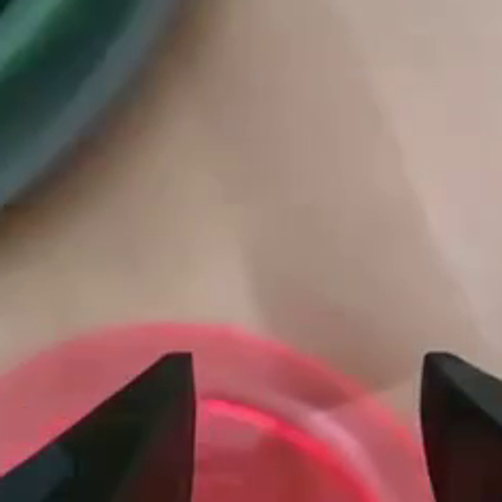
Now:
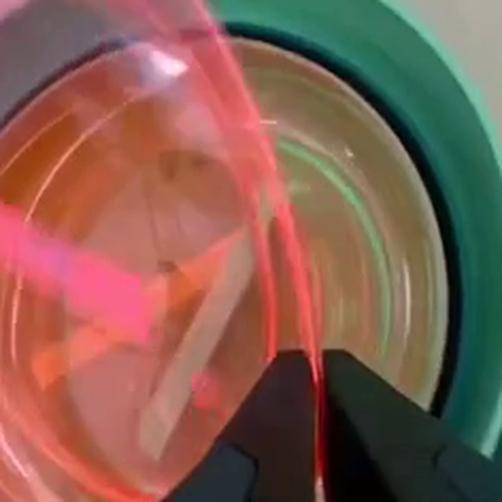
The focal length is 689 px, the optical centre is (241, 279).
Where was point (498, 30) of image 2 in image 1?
out of view
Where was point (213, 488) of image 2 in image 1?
on the gripper
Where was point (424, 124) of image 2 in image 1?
out of view
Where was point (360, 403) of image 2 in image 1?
on the gripper
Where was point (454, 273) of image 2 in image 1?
out of view
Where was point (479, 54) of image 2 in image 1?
out of view
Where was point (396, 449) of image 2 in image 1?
on the gripper
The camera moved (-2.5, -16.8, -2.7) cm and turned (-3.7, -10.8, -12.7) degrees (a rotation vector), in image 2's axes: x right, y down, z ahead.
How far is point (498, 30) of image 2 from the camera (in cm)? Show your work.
In image 1: out of view, so can't triangulate
Depth ≈ 25.1 cm
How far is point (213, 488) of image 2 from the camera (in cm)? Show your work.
In image 1: it moves with the camera, so can't triangulate
Depth ≈ 6.4 cm
